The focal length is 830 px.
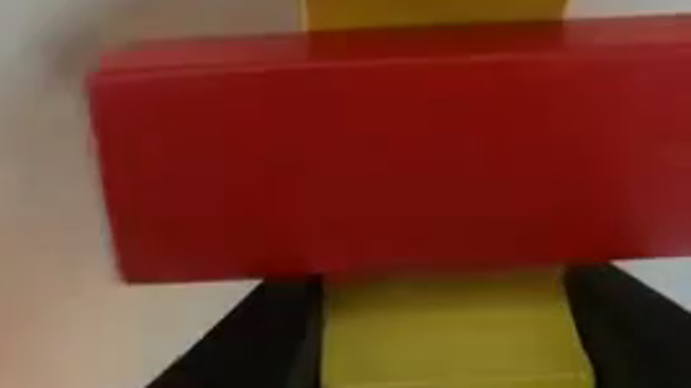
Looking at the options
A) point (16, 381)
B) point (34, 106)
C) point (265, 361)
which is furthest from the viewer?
point (16, 381)

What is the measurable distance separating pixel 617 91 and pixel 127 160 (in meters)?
0.051

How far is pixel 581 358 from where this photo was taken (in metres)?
0.089

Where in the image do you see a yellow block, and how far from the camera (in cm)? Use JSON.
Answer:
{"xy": [455, 376], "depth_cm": 8.9}

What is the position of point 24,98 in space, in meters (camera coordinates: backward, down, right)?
(-0.115, -0.013, -0.044)

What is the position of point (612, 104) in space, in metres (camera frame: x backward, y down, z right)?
(-0.086, -0.009, 0.028)

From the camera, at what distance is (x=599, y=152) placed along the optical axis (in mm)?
88

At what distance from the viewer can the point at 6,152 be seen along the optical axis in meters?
0.118

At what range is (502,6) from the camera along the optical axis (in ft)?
0.300

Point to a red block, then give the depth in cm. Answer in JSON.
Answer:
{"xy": [455, 158], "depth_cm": 8.8}

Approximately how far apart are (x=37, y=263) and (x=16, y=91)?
28 millimetres

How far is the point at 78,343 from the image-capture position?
0.438ft

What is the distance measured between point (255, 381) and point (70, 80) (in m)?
0.060

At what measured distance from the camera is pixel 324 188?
0.090 m

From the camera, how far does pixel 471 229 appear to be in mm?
92

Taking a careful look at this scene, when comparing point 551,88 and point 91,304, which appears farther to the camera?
point 91,304

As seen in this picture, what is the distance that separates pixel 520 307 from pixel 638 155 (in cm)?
2.2

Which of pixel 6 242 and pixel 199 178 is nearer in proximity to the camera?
pixel 199 178

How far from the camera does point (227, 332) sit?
0.083 m
